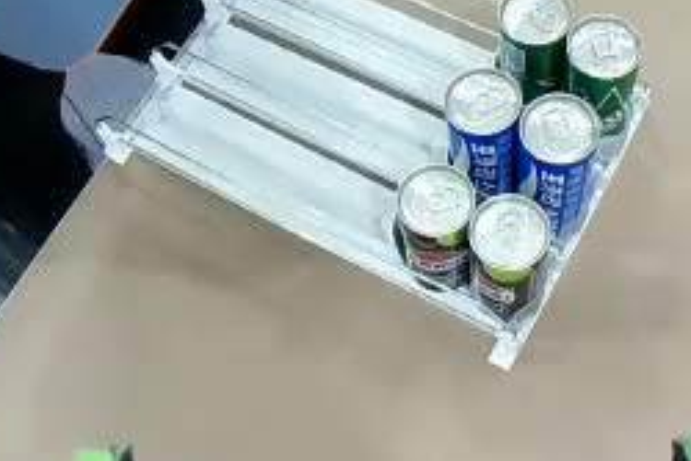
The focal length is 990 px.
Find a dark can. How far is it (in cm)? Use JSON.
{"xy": [509, 227], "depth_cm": 62.3}
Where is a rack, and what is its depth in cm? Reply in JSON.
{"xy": [297, 103], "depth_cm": 81.7}
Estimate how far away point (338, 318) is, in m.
0.735
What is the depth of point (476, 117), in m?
0.641
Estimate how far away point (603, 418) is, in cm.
68.6
